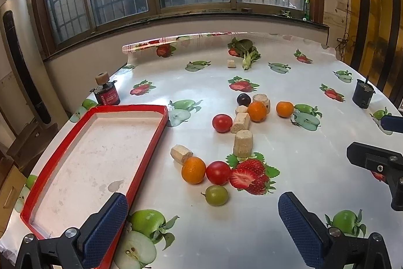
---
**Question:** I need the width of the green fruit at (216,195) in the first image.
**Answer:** about 1.1 in

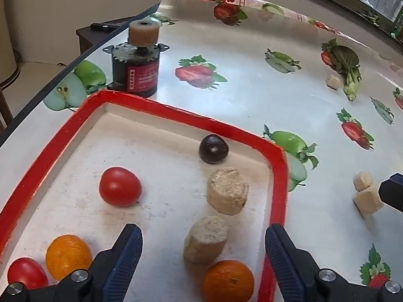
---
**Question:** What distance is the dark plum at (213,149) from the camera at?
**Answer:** about 8.7 in

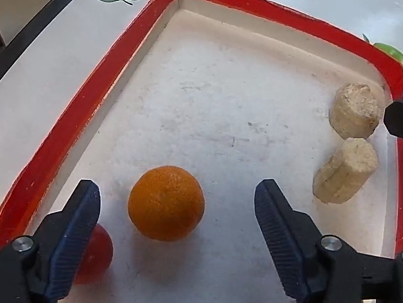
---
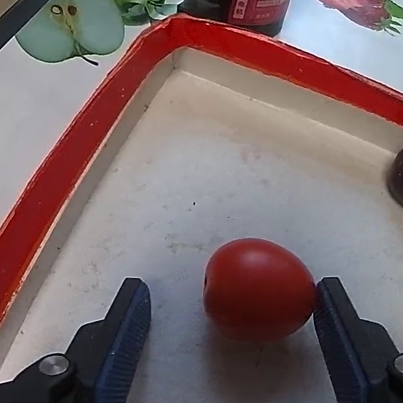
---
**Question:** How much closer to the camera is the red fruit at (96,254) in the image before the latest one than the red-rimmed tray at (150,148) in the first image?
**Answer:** 6.0 in

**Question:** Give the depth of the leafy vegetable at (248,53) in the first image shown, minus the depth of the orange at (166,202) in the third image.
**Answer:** 15.9 in

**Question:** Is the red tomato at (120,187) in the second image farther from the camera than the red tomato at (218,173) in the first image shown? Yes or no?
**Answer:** no

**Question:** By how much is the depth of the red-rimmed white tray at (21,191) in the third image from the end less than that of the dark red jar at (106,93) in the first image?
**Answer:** 8.9 in

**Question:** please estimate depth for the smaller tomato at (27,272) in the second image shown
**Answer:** about 4.6 in

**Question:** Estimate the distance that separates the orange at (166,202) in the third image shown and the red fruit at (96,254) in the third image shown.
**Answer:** about 1.6 in

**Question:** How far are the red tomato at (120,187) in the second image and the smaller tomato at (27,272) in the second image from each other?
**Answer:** about 3.8 in

